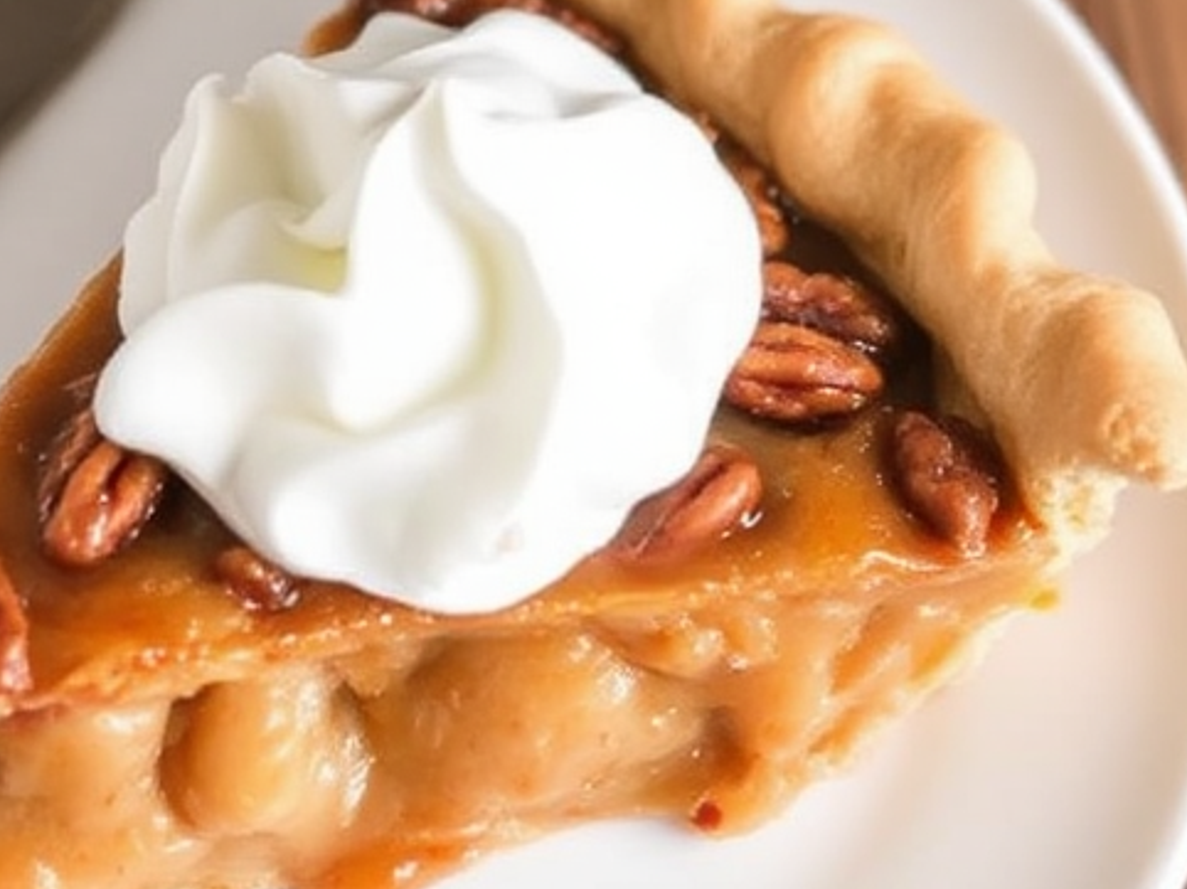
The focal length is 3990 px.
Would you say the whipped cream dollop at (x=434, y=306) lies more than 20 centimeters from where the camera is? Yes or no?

Yes.

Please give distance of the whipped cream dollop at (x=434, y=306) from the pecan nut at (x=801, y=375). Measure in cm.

Estimated: 3.2 centimeters.

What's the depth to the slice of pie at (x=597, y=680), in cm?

32.8 centimeters from the camera.

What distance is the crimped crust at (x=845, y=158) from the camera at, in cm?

That's 34.7 centimeters.

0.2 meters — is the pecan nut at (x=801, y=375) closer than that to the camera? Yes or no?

No.

